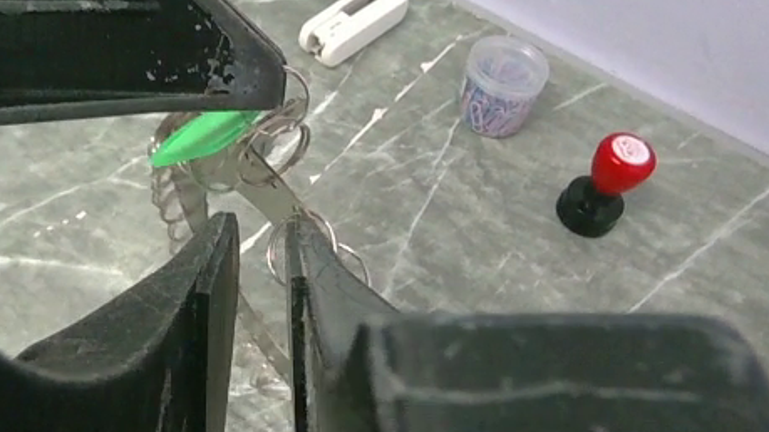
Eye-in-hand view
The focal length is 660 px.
With the camera's leftward direction counted as positive, is the sideways correction the gripper needs to line up with the white stapler positive or negative?
a. negative b. positive
a
With columns numbered from the left edge, is the column shift that would bring the red-capped knob to the centre negative or positive?
a. negative b. positive
a
Tap the white stapler on its side nearest the red-capped knob. Does it scoot left or right as the camera sees it?
a. right b. left
b
